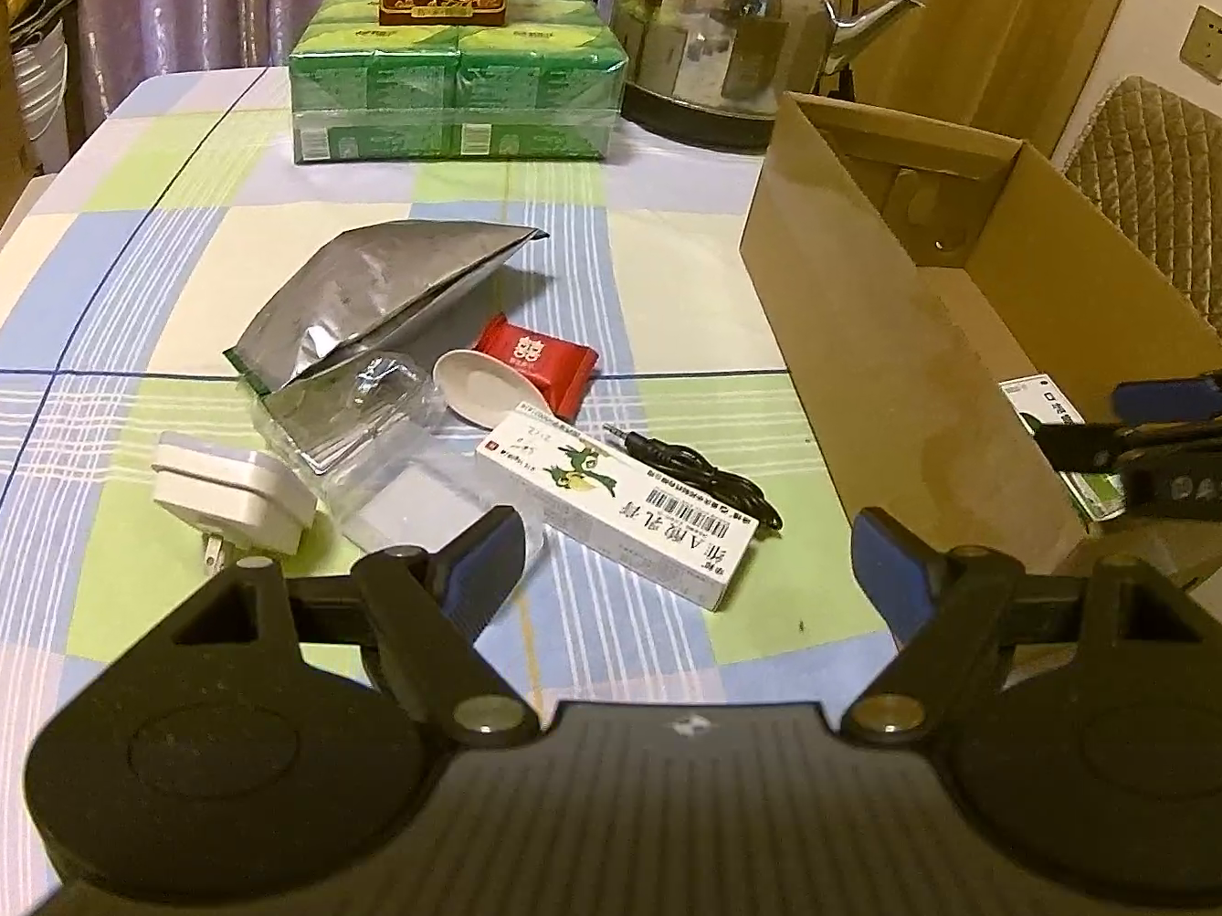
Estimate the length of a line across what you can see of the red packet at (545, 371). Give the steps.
Actual size ~ 6.1 cm
Edge pixels: (475, 345), (585, 386)
Size in the image = sqrt((585 - 475)**2 + (386 - 345)**2) = 117 px
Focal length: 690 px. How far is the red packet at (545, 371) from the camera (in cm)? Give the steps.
Depth = focal length * actual size / size in the image = 690 * 6.1 / 117 = 36.0 cm
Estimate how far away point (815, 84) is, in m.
0.605
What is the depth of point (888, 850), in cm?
4.3
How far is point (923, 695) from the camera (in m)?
0.063
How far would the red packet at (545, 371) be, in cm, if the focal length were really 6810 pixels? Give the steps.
Depth = focal length * actual size / size in the image = 6810 * 6.1 / 117 = 355.1 cm
